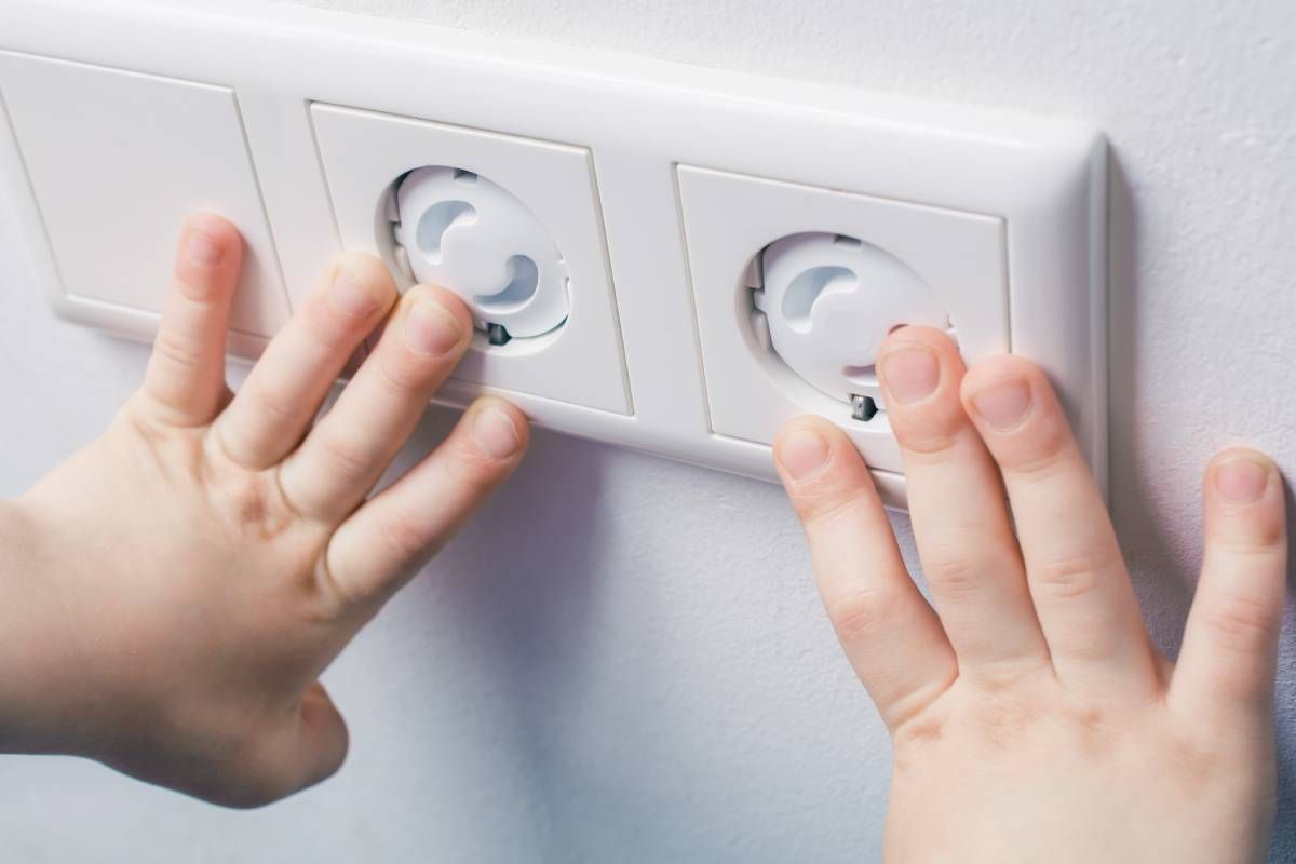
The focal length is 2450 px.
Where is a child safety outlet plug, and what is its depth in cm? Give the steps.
Position in the image: (481, 252)
Edges: (401, 179), (563, 323)
Size in the image = sqrt((563 - 401)**2 + (323 - 179)**2) = 217 px
Real size ~ 3.8 cm
Distance = focal length * real size / size in the image = 2450 * 3.8 / 217 = 42.9 cm
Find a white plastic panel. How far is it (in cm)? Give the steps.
Position in the image: (539, 190)
Edges: (313, 105), (628, 393)
Size in the image = sqrt((628 - 313)**2 + (393 - 105)**2) = 427 px
Real size ~ 7.3 cm
Distance = focal length * real size / size in the image = 2450 * 7.3 / 427 = 41.9 cm
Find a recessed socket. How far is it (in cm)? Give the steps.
Position in the image: (825, 298)
Edges: (696, 306), (1004, 287)
Size in the image = sqrt((1004 - 696)**2 + (306 - 287)**2) = 309 px
Real size ~ 5.0 cm
Distance = focal length * real size / size in the image = 2450 * 5.0 / 309 = 39.6 cm
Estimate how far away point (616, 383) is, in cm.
43.1
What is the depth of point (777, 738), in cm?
49.9
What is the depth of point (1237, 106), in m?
0.358
